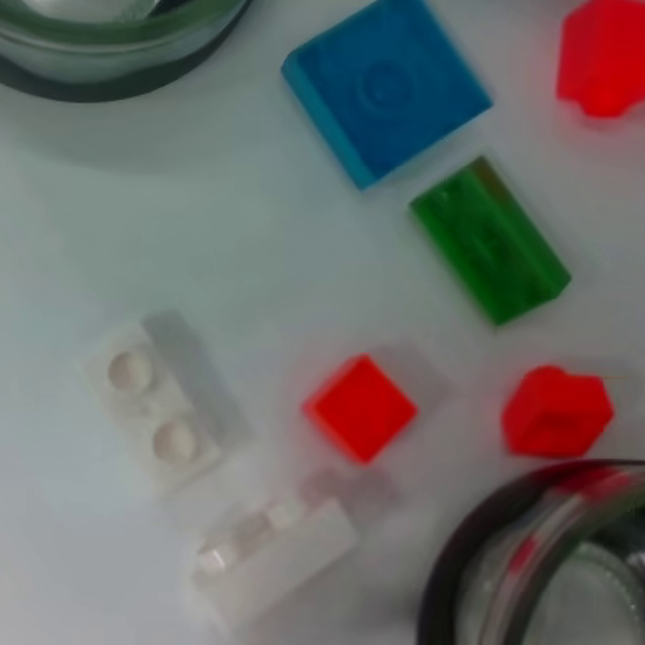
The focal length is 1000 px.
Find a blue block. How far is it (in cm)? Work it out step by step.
Pixel: (383, 80)
Opposite edges: (319, 127), (449, 41)
Size in the image = sqrt((449 - 319)^2 + (127 - 41)^2) = 156 px
True size ≈ 3.4 cm
Depth = focal length * true size / size in the image = 1000 * 3.4 / 156 = 21.8 cm
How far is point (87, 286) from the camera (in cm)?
20.4
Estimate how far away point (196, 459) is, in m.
0.200
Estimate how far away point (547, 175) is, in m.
0.222
